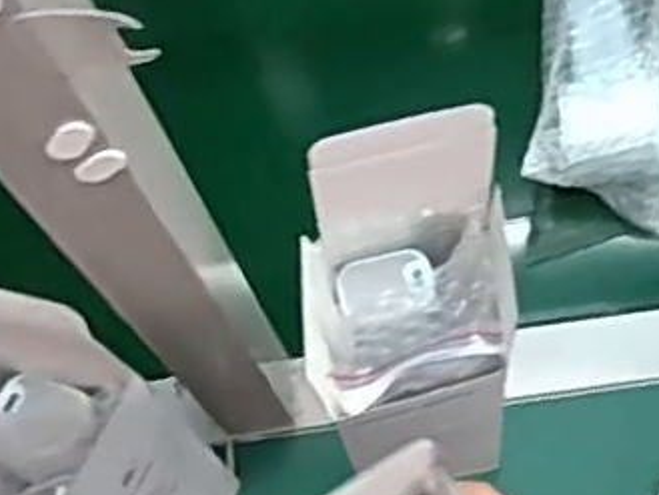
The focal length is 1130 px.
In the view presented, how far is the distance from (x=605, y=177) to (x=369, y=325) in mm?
227

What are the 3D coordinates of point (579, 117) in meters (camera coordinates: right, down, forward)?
(0.136, -0.071, 0.606)

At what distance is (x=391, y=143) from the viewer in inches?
16.02

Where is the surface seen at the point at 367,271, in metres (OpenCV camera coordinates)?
(0.016, 0.010, 0.472)

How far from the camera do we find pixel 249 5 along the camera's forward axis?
89.0cm

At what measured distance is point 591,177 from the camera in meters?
0.616

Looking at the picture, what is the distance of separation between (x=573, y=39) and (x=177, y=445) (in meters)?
0.317

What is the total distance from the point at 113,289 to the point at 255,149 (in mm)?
571

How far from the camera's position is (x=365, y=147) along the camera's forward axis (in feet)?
1.333

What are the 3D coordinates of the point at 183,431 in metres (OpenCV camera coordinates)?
(-0.066, 0.084, 0.528)

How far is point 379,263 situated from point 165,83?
50.2 cm

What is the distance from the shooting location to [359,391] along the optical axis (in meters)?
0.457

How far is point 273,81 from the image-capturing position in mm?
946

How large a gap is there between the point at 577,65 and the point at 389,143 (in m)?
0.261

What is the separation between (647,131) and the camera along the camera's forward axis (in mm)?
594

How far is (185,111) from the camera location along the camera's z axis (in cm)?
95.1

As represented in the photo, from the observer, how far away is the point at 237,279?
503 millimetres

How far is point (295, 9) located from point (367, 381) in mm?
501
